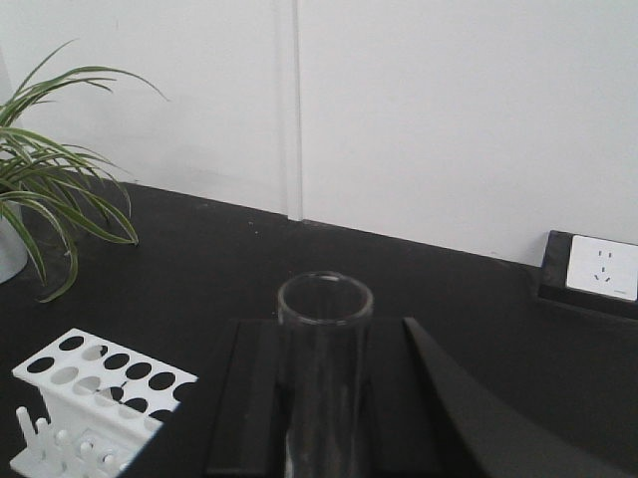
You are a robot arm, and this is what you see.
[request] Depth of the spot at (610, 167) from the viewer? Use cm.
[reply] 68.6 centimetres.
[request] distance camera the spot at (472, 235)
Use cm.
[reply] 81.5 centimetres.
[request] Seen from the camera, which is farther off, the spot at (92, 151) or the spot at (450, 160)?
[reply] The spot at (92, 151).
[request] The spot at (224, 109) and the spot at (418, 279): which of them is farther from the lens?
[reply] The spot at (224, 109).
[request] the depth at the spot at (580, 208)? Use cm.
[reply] 72.5 centimetres.
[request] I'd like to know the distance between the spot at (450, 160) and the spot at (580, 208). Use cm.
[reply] 19.9 centimetres.
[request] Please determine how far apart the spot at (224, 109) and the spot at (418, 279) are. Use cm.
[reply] 47.2 centimetres.
